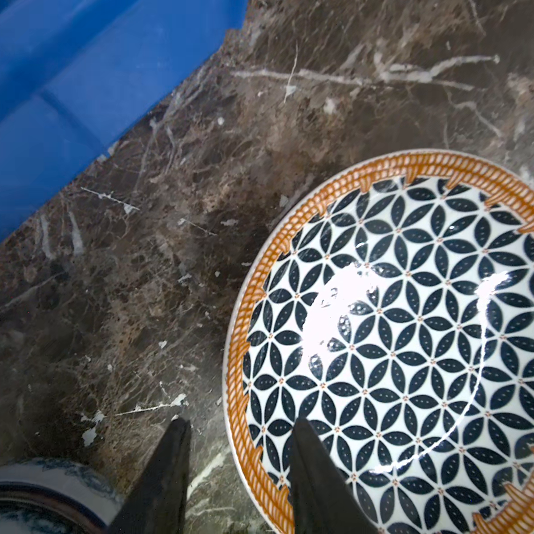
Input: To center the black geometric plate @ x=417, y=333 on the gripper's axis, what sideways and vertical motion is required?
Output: 10.9 cm to the right, 2.6 cm down
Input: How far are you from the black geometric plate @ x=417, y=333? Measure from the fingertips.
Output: 13.8 cm
